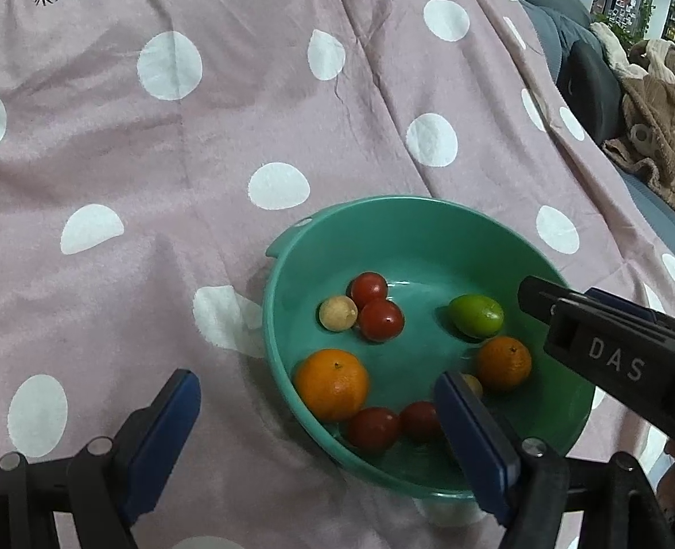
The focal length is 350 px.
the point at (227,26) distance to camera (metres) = 0.274
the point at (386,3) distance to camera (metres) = 0.349
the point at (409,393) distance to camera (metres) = 0.231
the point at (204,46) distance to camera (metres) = 0.273
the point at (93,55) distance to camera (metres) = 0.208
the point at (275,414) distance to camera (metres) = 0.180
